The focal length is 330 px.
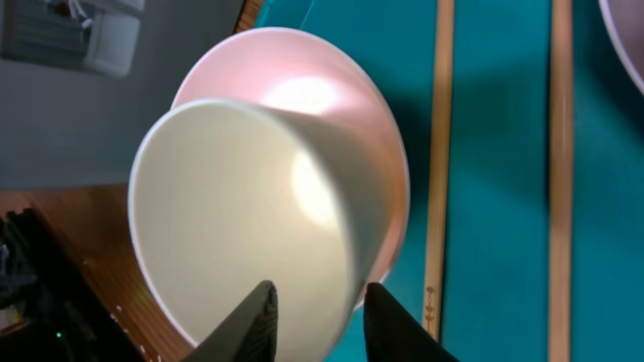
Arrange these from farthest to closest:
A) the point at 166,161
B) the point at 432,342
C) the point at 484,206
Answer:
the point at 484,206 → the point at 166,161 → the point at 432,342

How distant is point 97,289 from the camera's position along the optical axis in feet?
0.967

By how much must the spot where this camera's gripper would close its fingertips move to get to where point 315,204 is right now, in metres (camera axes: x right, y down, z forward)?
(-0.001, -0.024, 0.052)

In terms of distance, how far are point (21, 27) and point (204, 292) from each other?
0.120 metres

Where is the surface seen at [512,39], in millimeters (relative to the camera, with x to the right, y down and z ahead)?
(75, -55, 126)

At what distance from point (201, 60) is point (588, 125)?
154 millimetres

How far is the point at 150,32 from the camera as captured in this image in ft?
0.510

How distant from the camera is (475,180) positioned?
13.9 cm

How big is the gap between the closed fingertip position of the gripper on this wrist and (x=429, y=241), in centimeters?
7.2

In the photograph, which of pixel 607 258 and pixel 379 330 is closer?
pixel 379 330

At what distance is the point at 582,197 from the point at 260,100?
0.143 meters

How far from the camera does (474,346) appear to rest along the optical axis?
14.9 centimetres

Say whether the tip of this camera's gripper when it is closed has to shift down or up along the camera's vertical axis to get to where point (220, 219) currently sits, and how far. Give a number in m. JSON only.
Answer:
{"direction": "up", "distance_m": 0.020}

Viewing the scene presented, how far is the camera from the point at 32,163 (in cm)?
14.6

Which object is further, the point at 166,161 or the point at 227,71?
the point at 227,71

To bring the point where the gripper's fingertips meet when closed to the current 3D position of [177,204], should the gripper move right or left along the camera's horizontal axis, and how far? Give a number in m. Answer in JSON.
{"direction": "left", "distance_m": 0.047}

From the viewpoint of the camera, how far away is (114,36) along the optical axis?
0.145 meters

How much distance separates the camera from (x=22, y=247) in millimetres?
299

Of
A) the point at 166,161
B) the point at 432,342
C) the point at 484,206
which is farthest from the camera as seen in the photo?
the point at 484,206

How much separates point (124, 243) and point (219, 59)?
201 millimetres

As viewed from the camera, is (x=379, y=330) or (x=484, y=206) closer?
(x=379, y=330)

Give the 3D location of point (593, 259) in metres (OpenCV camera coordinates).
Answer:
(0.105, 0.031, 0.124)

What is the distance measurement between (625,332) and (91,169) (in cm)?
24.8

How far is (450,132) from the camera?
14.1 centimetres

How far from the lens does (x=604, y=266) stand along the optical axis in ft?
0.403

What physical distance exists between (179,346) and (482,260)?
23.0 cm

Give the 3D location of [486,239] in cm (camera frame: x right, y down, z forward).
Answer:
(7.2, 2.6, 14.0)
